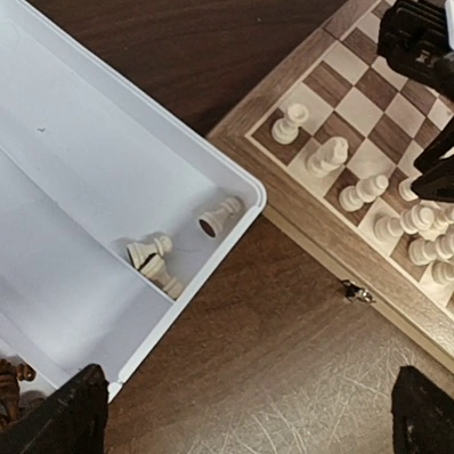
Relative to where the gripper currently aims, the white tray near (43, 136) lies 14.3 cm left and 2.4 cm up.
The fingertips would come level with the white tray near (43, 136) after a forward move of 16.8 cm.
